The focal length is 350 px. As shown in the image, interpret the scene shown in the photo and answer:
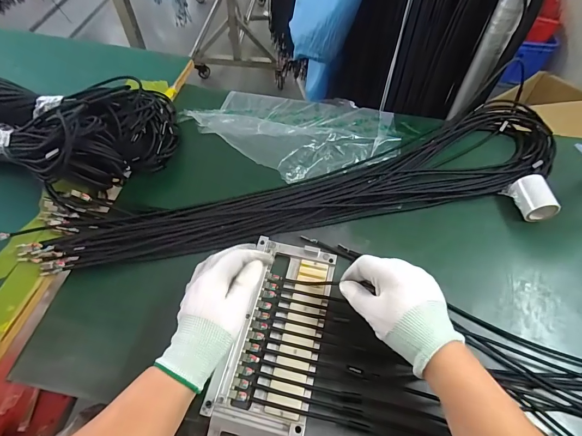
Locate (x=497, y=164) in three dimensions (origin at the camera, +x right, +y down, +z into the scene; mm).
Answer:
(311, -81, 522)

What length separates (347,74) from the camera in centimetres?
83.6

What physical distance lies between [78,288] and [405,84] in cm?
62.1

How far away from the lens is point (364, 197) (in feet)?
1.587

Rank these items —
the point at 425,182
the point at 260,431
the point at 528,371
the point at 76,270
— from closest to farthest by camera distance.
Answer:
the point at 260,431 → the point at 528,371 → the point at 76,270 → the point at 425,182

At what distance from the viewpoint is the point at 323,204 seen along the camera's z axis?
1.553 ft

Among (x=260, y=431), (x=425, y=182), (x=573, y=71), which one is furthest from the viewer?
(x=573, y=71)

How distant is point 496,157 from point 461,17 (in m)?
0.207

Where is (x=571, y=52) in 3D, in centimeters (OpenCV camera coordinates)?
(135.5, -80.0, 167.7)

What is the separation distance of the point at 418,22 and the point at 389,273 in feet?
1.531

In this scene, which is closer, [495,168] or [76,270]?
[76,270]

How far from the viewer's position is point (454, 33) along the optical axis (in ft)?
1.645

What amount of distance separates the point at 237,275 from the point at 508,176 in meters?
0.419

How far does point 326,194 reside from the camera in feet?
1.580

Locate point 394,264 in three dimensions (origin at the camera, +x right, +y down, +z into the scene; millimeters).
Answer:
(104, 46, 349)

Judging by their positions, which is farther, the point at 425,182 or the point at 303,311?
the point at 425,182

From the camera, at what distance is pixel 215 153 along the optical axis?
2.173 feet

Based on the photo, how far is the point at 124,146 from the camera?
0.469 meters

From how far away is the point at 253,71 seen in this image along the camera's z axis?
187.6 centimetres

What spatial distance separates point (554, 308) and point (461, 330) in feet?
0.394

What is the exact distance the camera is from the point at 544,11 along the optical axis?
1797 mm

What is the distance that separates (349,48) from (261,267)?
647 millimetres

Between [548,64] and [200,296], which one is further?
[548,64]
